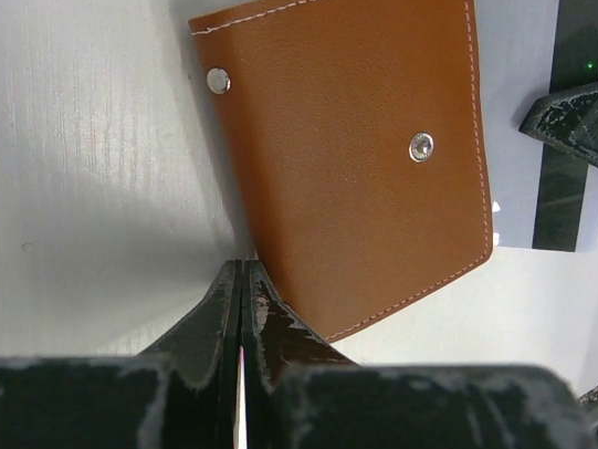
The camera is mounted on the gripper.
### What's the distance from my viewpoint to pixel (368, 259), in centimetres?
Roughly 15.4 cm from the viewpoint.

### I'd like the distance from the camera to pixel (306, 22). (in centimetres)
I'd estimate 12.2 cm.

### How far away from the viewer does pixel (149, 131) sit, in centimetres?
Roughly 12.2 cm.

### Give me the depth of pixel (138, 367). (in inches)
Its depth is about 1.3 in.

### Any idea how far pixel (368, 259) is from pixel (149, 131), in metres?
About 0.078 m, straight-line.

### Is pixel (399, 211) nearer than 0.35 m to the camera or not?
Yep

